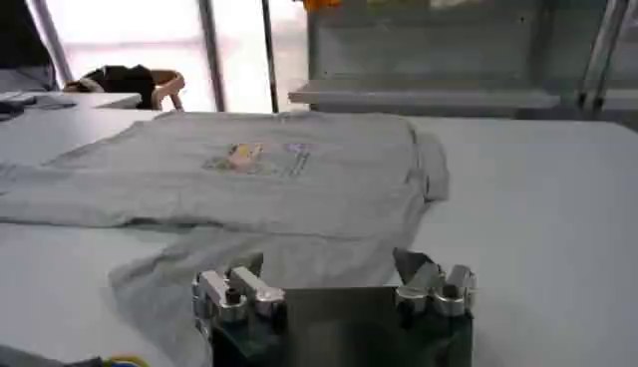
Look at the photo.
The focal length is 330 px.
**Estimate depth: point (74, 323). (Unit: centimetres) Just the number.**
21.8

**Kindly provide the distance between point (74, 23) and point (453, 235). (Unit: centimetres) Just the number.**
273.8

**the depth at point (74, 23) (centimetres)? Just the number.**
209.5

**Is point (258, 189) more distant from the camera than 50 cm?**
No

